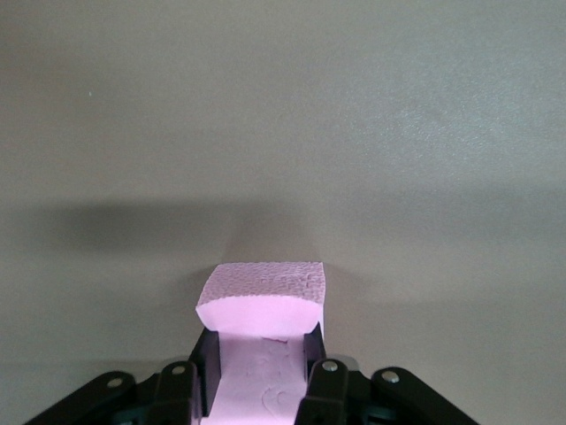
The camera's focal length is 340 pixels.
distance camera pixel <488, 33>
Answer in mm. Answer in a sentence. Along the camera's viewing axis, pixel <488, 33> is 176mm out.
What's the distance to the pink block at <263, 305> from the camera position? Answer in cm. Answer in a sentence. The estimated depth of the pink block at <263, 305> from the camera is 13.8cm.
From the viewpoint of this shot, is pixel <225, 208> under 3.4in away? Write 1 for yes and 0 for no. 0
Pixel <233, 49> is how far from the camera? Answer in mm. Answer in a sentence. Along the camera's viewing axis, pixel <233, 49> is 184mm out.
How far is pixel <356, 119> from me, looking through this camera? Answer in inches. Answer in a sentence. The range from the camera to pixel <356, 119> is 7.3in.
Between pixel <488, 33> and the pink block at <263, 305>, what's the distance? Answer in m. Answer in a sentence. In the real scene, pixel <488, 33> and the pink block at <263, 305> are separated by 0.178m, point to point.
